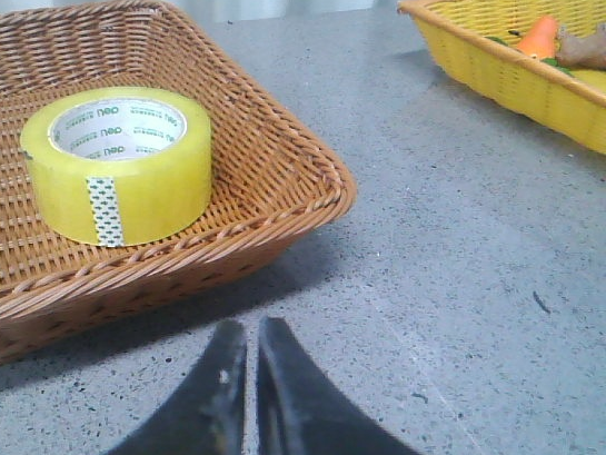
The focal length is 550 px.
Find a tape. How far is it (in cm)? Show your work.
Location: (92, 201)
Edge pixels: (30, 175), (210, 157)
Size in the image = √((210 - 30)² + (175 - 157)²) = 181 px
Actual size ≈ 10.2 cm
Distance from the camera = focal length × actual size / size in the image = 550 × 10.2 / 181 = 31.0 cm
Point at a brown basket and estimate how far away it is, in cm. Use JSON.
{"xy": [13, 263], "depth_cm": 31.0}
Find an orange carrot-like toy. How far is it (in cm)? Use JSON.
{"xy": [537, 45], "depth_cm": 53.2}
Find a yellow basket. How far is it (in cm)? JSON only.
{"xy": [518, 6], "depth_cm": 56.2}
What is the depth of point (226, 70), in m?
0.39
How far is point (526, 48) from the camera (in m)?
0.54
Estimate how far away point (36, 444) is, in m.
0.24
